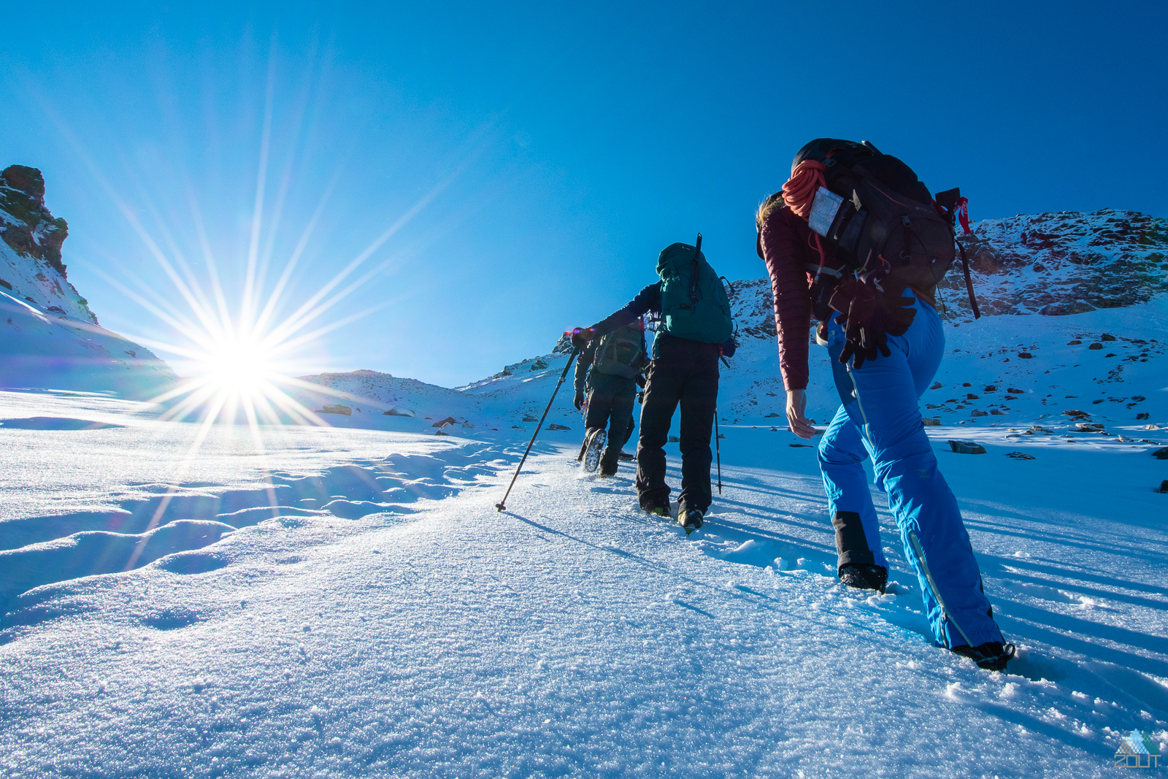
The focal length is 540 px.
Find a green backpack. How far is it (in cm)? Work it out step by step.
Pixel: (693, 296)
Edges: (673, 244), (710, 342)
Size in pixels = sqrt((710 - 673)**2 + (342 - 244)**2) = 105 px
True size ~ 52.0 cm
Depth = focal length * true size / size in pixels = 540 * 52.0 / 105 = 267.4 cm
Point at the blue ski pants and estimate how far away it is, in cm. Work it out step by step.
Pixel: (903, 479)
Edges: (833, 317), (950, 647)
Size in pixels = sqrt((950 - 833)**2 + (647 - 317)**2) = 350 px
True size ~ 88.4 cm
Depth = focal length * true size / size in pixels = 540 * 88.4 / 350 = 136.4 cm
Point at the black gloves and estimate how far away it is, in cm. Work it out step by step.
Pixel: (870, 317)
Edges: (855, 368), (881, 279)
Size in pixels = sqrt((881 - 855)**2 + (368 - 279)**2) = 93 px
True size ~ 24.0 cm
Depth = focal length * true size / size in pixels = 540 * 24.0 / 93 = 139.4 cm
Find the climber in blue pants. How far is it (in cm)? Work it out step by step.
Pixel: (877, 367)
Edges: (826, 138), (938, 642)
Size in pixels = sqrt((938 - 826)**2 + (642 - 138)**2) = 516 px
True size ~ 139.2 cm
Depth = focal length * true size / size in pixels = 540 * 139.2 / 516 = 145.7 cm
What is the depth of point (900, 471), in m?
1.336
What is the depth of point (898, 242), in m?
1.413
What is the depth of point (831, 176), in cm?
154.7
